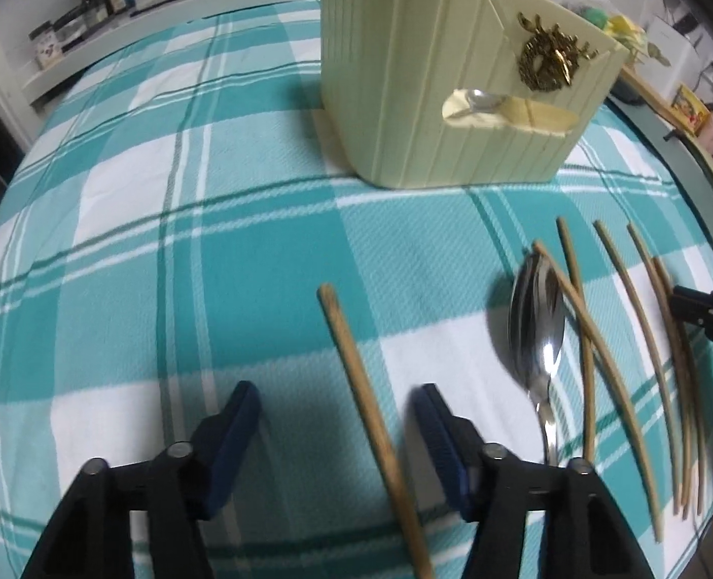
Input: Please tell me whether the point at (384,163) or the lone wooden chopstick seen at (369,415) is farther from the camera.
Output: point at (384,163)
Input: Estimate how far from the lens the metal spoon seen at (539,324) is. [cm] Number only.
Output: 11.4
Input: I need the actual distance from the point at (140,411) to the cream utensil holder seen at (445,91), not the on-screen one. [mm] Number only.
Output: 187
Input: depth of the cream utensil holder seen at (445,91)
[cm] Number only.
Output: 10.8
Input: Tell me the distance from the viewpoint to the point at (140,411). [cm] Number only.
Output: 10.3
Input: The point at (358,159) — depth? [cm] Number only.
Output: 15.8
